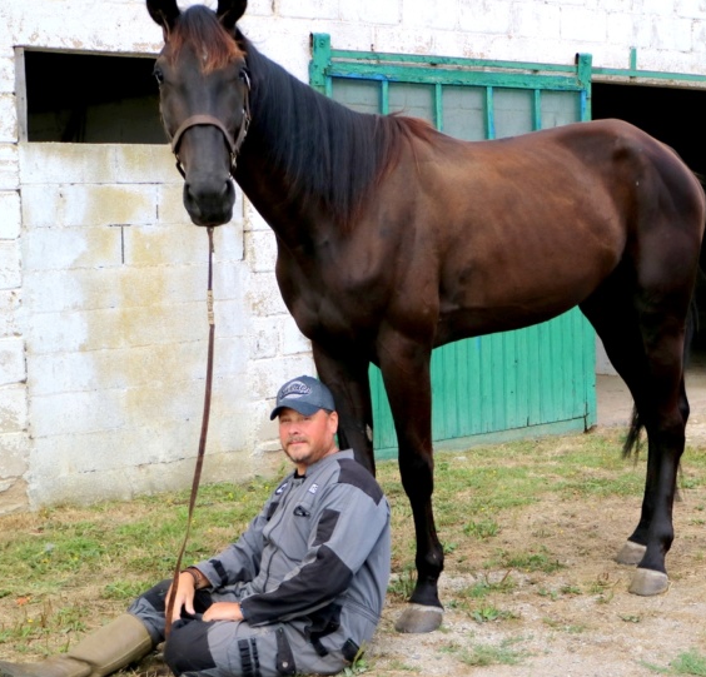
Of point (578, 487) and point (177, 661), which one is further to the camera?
point (578, 487)

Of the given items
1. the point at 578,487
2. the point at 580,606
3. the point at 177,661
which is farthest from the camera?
the point at 578,487

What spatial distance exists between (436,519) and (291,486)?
6.90ft

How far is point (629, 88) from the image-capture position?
34.5 feet

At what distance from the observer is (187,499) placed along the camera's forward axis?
239 inches

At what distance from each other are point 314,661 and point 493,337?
4.19 metres

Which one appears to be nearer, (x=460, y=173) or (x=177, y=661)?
(x=177, y=661)

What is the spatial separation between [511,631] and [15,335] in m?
3.06

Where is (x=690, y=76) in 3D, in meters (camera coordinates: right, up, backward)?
(2.48, 1.92, -8.05)

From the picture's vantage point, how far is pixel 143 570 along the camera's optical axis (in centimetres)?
480

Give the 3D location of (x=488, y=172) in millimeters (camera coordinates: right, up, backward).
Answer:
(541, 663, -4385)

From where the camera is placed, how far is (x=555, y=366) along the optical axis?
7.60 metres

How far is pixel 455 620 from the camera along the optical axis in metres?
4.01

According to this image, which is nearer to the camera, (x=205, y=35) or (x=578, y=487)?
(x=205, y=35)

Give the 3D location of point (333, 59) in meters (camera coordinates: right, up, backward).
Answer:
(-0.11, 1.64, -6.46)

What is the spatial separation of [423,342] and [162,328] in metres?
2.50

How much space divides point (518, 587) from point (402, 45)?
12.1 ft

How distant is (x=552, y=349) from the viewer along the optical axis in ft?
24.9

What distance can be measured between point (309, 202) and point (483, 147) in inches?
39.7

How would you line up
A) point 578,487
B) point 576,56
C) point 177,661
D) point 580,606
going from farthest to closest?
1. point 576,56
2. point 578,487
3. point 580,606
4. point 177,661

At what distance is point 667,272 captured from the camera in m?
4.69

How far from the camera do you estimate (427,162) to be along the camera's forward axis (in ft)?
13.7

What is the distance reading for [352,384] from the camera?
13.3 ft
